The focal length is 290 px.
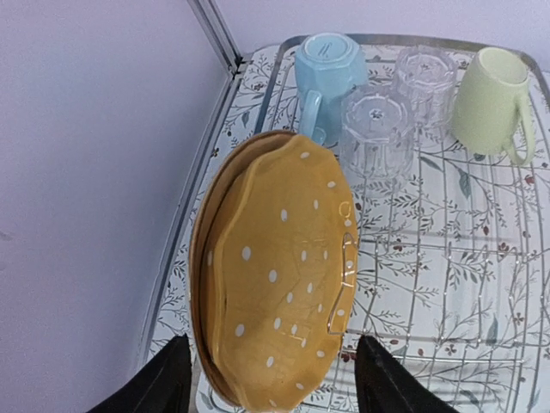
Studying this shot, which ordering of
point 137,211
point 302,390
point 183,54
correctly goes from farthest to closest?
point 183,54 → point 137,211 → point 302,390

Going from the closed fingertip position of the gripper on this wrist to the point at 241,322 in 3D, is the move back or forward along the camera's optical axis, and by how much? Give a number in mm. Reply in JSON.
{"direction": "forward", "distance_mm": 54}

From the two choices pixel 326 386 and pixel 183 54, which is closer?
pixel 326 386

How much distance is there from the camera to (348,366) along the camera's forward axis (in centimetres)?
25.8

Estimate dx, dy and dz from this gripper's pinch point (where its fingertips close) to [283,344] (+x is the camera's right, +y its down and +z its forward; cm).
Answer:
(0.7, 4.6, 9.2)

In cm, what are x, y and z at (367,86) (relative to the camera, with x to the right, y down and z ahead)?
(8.9, -10.9, 25.0)

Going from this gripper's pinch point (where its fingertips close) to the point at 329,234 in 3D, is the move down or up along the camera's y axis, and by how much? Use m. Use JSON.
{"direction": "up", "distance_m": 0.026}

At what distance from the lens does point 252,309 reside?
15.7 centimetres

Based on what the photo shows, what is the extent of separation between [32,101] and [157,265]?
27.7cm

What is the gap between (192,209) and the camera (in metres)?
0.381

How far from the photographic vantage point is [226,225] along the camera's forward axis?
130 millimetres

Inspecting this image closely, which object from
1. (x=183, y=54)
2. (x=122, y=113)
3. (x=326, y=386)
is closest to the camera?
(x=326, y=386)

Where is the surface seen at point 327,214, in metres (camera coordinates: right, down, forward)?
(0.044, 0.010, 0.229)

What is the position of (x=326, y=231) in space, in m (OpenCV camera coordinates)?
(0.042, 0.022, 0.228)

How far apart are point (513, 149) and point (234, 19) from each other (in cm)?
47.0

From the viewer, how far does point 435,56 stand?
24.2cm

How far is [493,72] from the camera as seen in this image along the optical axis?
0.201 meters

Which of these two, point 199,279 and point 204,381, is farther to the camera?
point 204,381

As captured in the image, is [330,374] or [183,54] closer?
[330,374]

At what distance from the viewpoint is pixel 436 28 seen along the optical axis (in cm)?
36.1

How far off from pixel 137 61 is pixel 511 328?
1.795 ft

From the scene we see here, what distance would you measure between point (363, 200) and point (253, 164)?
0.694 ft

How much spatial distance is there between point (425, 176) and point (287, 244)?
8.73 inches

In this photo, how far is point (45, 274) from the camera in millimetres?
235

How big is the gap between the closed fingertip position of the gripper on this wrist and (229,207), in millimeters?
68

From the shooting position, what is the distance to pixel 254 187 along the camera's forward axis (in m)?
0.149
